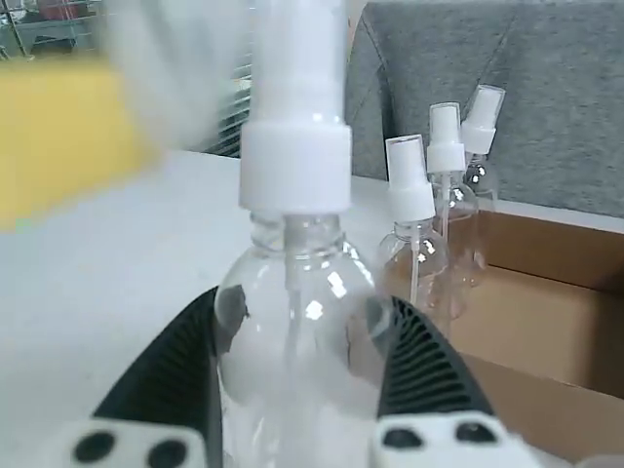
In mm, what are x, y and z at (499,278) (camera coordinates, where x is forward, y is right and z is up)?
(357, 144, -36)

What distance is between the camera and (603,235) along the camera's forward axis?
0.307 m

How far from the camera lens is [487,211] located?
34.1 cm

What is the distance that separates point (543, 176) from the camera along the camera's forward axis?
42.0 cm

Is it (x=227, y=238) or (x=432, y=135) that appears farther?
(x=227, y=238)

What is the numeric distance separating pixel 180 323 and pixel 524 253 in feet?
1.026

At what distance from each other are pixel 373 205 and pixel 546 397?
0.298 meters

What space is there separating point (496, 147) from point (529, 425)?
0.931 feet

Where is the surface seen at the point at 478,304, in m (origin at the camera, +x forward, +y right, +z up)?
(0.334, 0.119, -0.053)

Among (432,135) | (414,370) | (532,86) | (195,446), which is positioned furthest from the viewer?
(532,86)

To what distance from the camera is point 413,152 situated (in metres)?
0.210

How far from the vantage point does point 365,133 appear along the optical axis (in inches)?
19.85

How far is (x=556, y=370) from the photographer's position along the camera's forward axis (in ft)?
0.904

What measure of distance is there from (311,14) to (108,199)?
1.795 feet

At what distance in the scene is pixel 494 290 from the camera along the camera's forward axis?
346 mm

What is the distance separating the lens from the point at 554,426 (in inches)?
8.70

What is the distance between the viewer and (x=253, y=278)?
3.67 inches

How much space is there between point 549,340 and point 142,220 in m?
0.415

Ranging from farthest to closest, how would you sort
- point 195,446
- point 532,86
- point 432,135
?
1. point 532,86
2. point 432,135
3. point 195,446

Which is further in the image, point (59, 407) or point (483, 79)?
point (483, 79)

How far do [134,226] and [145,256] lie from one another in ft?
0.239

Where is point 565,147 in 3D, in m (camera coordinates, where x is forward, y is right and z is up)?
(0.393, 0.217, 0.077)

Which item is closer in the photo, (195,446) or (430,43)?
(195,446)
